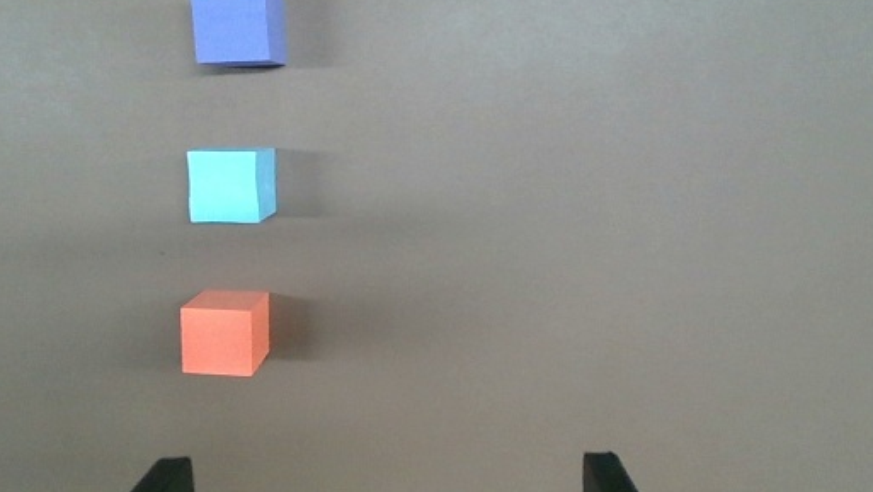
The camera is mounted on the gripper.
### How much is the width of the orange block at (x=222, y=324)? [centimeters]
7.6

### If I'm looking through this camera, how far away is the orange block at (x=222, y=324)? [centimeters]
57.2

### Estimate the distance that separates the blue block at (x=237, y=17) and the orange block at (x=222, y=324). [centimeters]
25.8

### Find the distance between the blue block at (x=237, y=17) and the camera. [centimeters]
52.2

